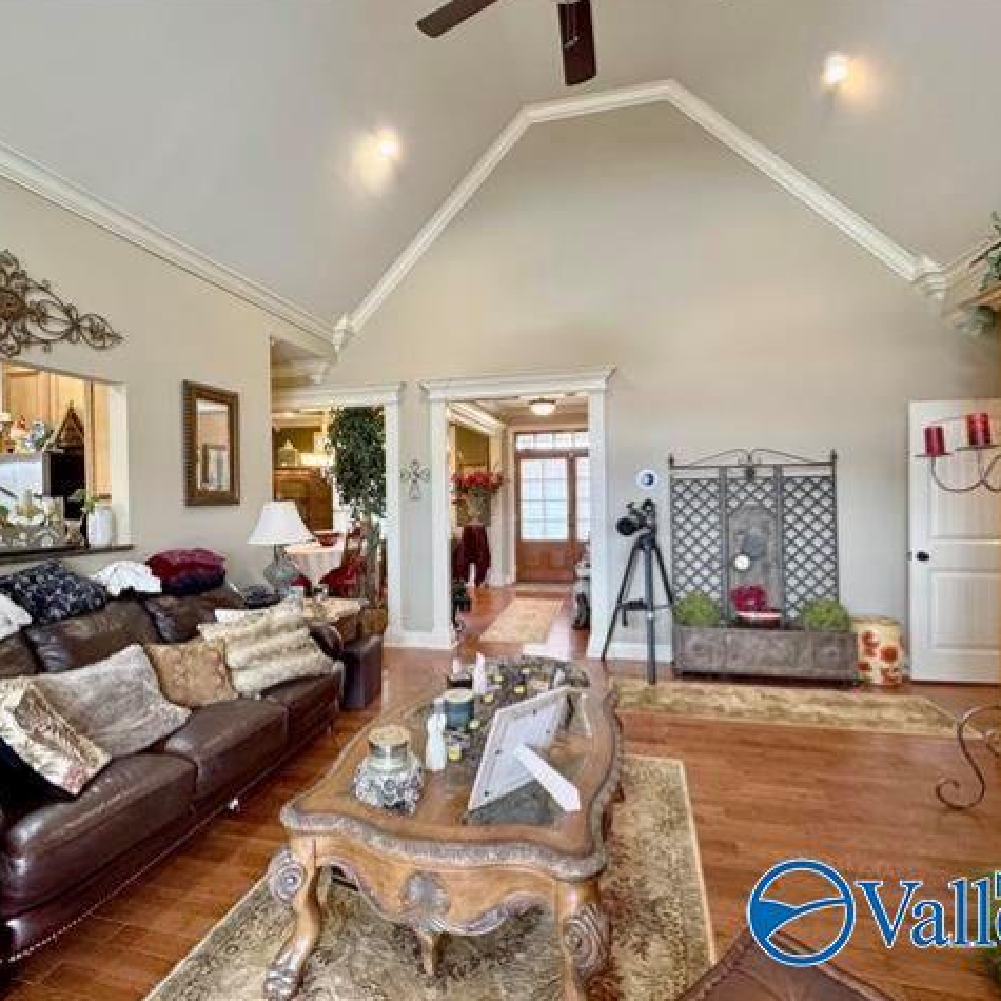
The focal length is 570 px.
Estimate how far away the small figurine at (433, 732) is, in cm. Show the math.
Endpoints: (435, 702), (435, 772)
True size ~ 22.5 cm
Size in the image = 772 - 702 = 70 px
Depth = focal length * true size / size in the image = 570 * 22.5 / 70 = 183.2 cm
